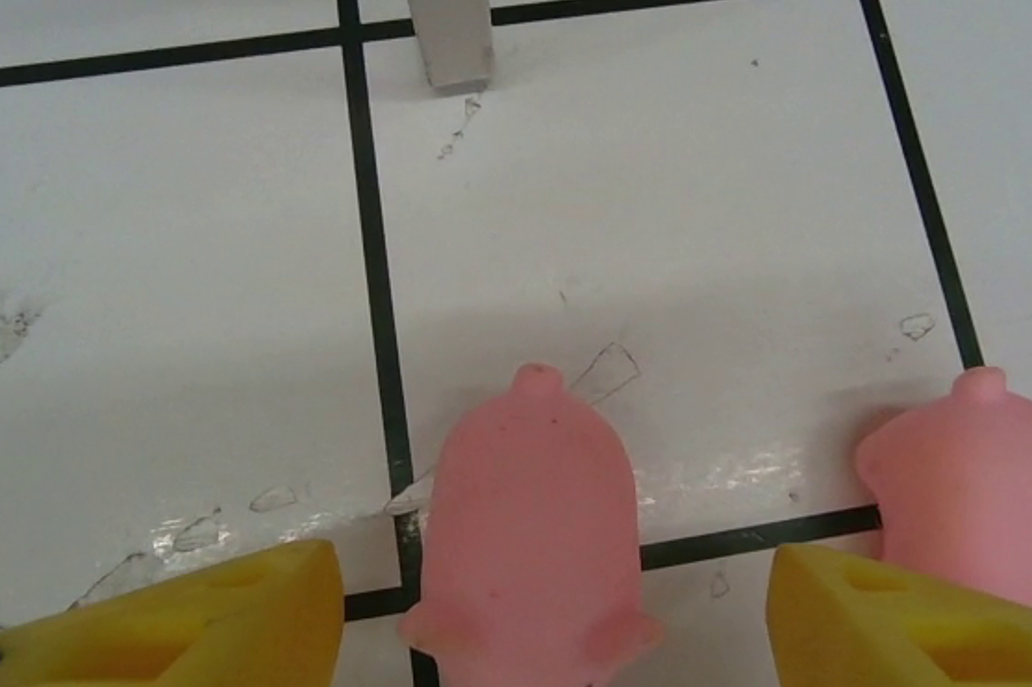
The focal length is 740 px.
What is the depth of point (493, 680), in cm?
9.2
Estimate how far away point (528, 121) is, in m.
0.134
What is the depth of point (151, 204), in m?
0.128
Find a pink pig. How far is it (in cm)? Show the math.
Position in the image: (528, 613)
Edge pixels: (438, 467), (627, 663)
Apparent span = √((627 - 438)² + (663 - 467)²) = 272 px
True span ≈ 3.5 cm
Distance from the camera = focal length × true span / apparent span = 740 × 3.5 / 272 = 9.5 cm
